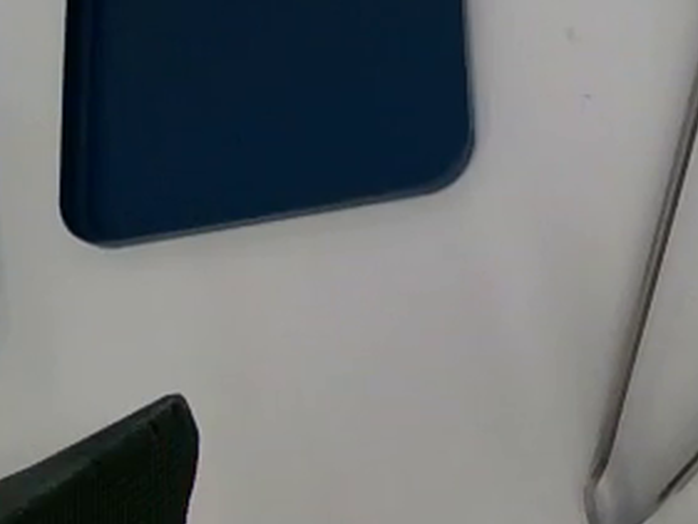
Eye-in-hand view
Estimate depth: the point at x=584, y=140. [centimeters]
It's 36 cm away.
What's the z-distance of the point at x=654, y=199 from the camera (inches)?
Roughly 14 in.
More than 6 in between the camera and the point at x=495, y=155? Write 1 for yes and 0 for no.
1
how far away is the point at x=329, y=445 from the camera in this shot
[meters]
It's 0.37 m away.
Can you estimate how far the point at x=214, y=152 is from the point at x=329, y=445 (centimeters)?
Estimated: 14 cm.
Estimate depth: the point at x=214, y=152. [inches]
Its depth is about 17 in.
